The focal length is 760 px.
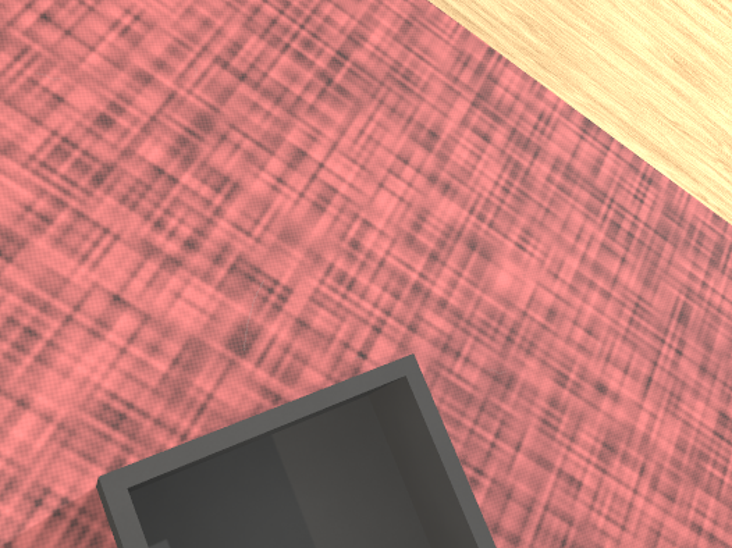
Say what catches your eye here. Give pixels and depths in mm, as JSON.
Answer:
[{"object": "tray", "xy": [316, 516], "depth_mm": 258}]

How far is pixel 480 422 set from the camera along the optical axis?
29.4 centimetres

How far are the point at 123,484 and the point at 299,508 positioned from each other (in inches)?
2.75

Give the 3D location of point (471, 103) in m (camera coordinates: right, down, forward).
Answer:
(0.047, -0.077, 0.342)

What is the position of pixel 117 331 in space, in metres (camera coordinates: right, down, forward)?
(-0.084, 0.020, 0.260)

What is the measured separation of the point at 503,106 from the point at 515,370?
0.405 ft

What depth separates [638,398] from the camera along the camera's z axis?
32.2cm

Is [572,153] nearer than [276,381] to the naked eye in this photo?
No

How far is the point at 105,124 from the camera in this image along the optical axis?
28.2 centimetres

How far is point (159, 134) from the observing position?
28.8cm

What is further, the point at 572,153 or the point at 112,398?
the point at 572,153

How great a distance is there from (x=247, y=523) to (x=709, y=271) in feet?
0.806

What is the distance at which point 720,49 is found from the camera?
5.910ft

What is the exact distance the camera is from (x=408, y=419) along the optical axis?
0.832ft

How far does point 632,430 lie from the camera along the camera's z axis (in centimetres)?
31.6

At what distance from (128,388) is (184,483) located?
0.120ft

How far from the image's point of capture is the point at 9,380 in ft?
0.800
